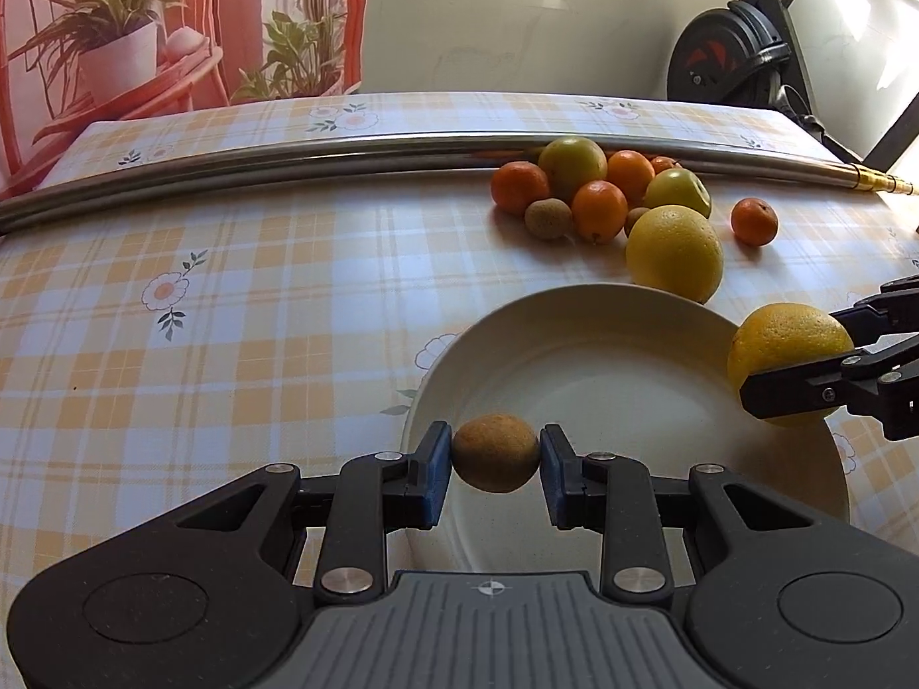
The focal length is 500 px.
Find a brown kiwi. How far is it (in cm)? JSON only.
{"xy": [496, 453], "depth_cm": 13.7}
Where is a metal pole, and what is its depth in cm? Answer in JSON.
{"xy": [237, 171], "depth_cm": 30.3}
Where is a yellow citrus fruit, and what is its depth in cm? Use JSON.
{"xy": [788, 353], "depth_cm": 17.3}
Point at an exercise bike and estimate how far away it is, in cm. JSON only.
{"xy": [768, 48], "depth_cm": 96.5}
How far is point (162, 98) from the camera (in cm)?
56.5
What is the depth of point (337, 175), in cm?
32.7
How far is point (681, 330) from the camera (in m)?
0.245
